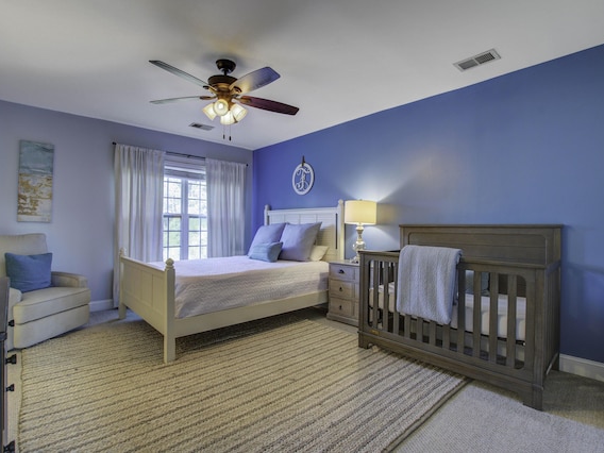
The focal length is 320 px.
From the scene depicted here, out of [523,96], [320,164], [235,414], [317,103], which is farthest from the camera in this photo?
[320,164]

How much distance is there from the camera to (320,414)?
185cm

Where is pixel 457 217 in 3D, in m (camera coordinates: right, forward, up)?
(1.50, 3.04, 0.09)

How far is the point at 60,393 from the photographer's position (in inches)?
81.0

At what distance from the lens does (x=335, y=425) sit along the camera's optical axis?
1.74m

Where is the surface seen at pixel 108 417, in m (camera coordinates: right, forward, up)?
(-1.09, 1.82, -1.08)

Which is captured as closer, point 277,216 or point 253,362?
point 253,362

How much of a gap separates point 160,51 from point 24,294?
2.54 metres

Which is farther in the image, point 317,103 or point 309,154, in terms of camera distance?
point 309,154

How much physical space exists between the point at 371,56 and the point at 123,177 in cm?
338

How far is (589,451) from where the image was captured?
61.2 inches

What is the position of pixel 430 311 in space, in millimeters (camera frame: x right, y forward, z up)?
(945, 2334, -623)

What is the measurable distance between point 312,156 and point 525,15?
2.87 meters

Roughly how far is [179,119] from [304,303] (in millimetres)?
2731

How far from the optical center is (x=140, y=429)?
1.72 meters

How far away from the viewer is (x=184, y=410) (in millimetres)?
1886

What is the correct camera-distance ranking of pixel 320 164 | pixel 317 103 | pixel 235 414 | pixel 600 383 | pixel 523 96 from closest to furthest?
pixel 235 414, pixel 600 383, pixel 523 96, pixel 317 103, pixel 320 164

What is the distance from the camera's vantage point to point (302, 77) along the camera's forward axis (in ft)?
9.23

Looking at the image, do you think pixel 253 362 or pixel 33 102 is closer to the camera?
pixel 253 362

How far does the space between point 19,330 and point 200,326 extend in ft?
5.01

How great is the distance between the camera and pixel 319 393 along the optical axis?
6.78 feet

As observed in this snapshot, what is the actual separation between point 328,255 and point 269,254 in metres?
0.81

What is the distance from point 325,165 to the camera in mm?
4337
